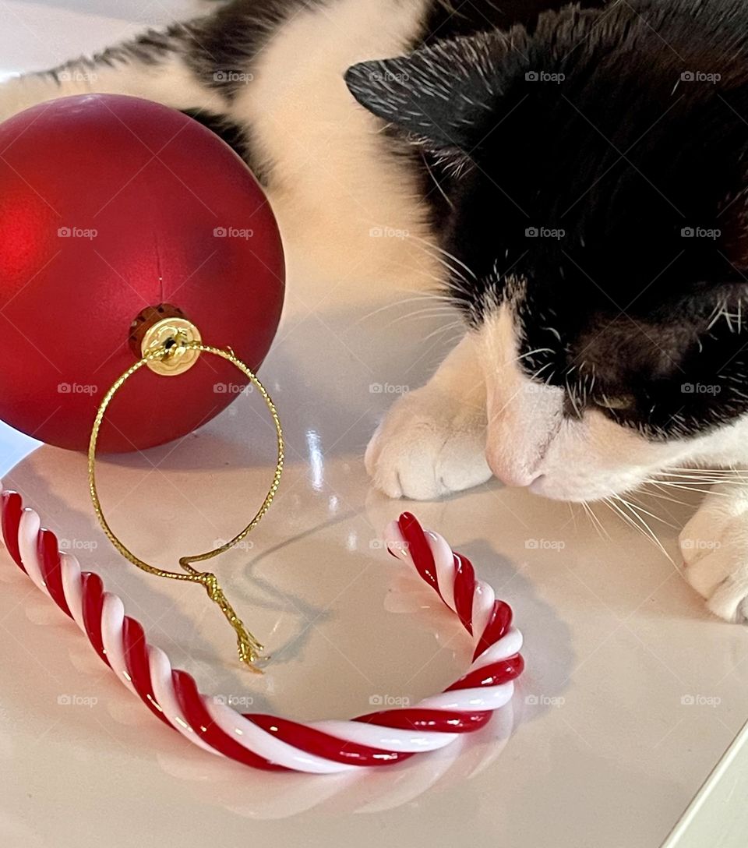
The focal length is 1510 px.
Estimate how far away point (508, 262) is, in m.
0.336
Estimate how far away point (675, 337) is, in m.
0.314
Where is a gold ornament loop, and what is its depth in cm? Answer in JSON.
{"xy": [192, 574], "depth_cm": 32.9}
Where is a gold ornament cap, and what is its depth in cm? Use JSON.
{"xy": [173, 346], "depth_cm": 33.3}
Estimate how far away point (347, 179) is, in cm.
45.1
